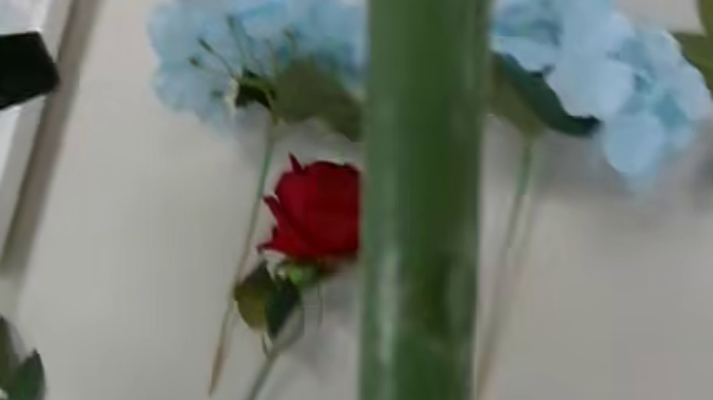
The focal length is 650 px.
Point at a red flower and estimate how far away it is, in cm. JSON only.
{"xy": [321, 209], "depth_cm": 40.5}
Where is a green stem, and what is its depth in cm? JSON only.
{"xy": [222, 349], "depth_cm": 50.8}
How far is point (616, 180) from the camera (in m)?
0.387
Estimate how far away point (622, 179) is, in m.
0.385
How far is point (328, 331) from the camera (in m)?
0.466
